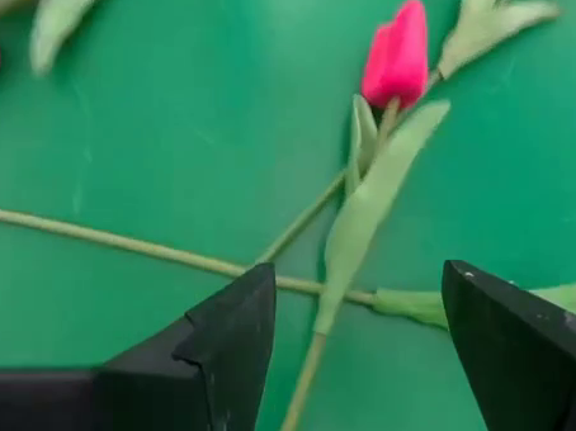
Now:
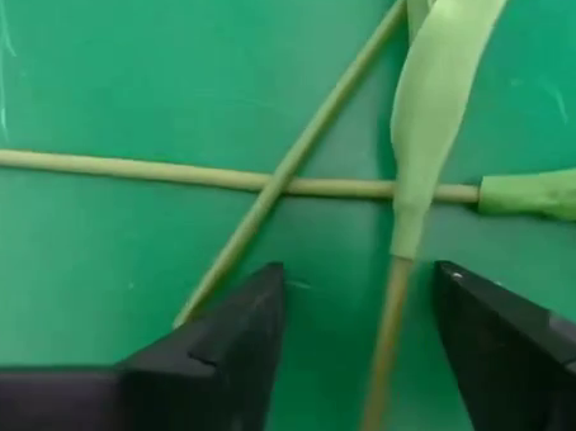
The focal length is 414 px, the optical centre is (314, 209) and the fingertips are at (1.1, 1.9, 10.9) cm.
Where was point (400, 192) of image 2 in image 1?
[325, 292]
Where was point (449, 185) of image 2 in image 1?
[356, 291]
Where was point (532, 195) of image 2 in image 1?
[405, 305]
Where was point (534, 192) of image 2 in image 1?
[407, 302]
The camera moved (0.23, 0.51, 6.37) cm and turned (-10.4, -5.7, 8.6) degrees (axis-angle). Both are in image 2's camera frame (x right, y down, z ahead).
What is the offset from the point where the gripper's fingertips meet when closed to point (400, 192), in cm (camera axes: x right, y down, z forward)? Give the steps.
Match in image 1: (325, 292)
Lens distortion: small
With the camera's turn undone = (325, 292) rotated by (10.4, 5.7, -8.6) degrees = (372, 211)
Shift in x = 372 − 400 = -28 px
Pixels from centre = 372 − 314 = 58 px
Depth = (focal length × move right − pixels from centre × move ahead) ÷ shift = (414 × 0.23 − 58 × 6.37) ÷ (-28) = (95.22 − 369.46) ÷ (-28) = -274.24 ÷ (-28) = 9.8 cm
Right of the camera = (x − centre x) × depth ÷ focal length = (400 − 314) × 9.8 ÷ 414 = 2.0 cm
Down from the camera = (y − centre y) × depth ÷ focal length = (192 − 209) × 9.8 ÷ 414 = -0.4 cm
Offset = (right, down, depth) − fingertips = (2.0, -0.4, 9.8) − (1.1, 1.9, 10.9) = (0.9, -2.3, -1.1) cm
Between the fingers? no
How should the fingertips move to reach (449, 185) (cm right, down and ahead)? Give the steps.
Match in image 1: (356, 291)
Lens distortion: small
With the camera's turn undone = (356, 291) rotated by (10.4, 5.7, -8.6) degrees = (403, 205)
Shift in x = 403 − 449 = -46 px
Pixels from centre = 403 − 314 = 89 px
Depth = (focal length × move right − pixels from centre × move ahead) ÷ shift = (414 × 0.23 − 89 × 6.37) ÷ (-46) = (95.22 − 566.93) ÷ (-46) = -471.71 ÷ (-46) = 10.3 cm
Right of the camera = (x − centre x) × depth ÷ focal length = (449 − 314) × 10.3 ÷ 414 = 3.4 cm
Down from the camera = (y − centre y) × depth ÷ focal length = (185 − 209) × 10.3 ÷ 414 = -0.6 cm
Offset = (right, down, depth) − fingertips = (3.4, -0.6, 10.3) − (1.1, 1.9, 10.9) = (2.3, -2.5, -0.6) cm
Between the fingers? no
